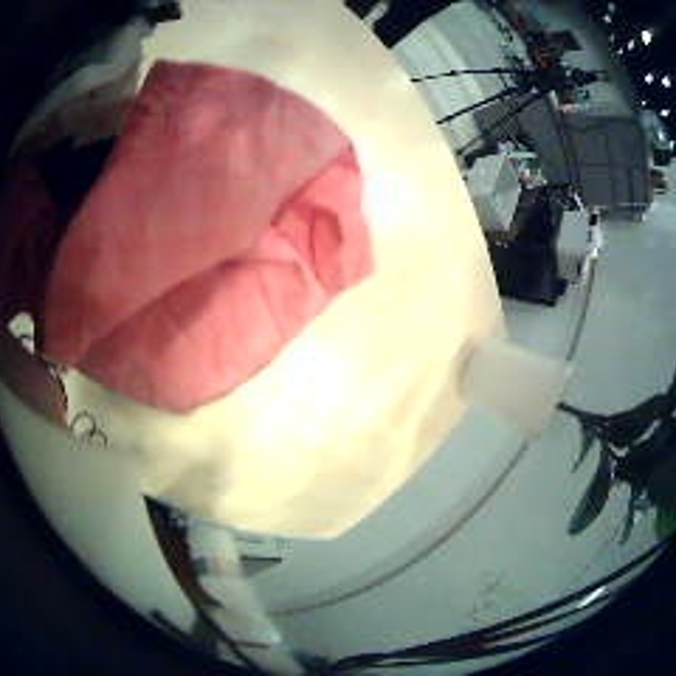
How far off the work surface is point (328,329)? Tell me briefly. Relative to the work surface, the height of point (328,329) is 0 mm.
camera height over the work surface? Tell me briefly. The camera is 228 mm above the work surface.
